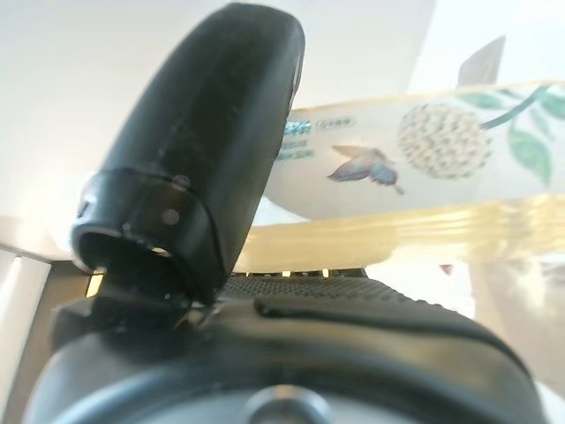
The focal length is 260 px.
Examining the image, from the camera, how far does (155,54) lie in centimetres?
22.3

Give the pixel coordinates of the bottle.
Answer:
[416,141]
